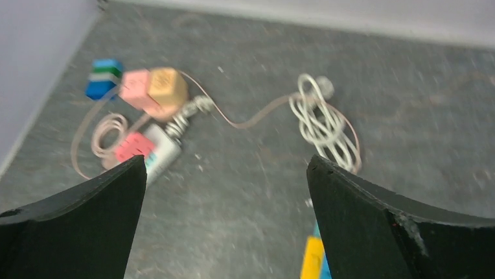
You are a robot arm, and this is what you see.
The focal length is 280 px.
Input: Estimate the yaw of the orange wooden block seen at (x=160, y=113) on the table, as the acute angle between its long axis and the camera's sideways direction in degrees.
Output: 1
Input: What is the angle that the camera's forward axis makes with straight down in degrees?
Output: 23
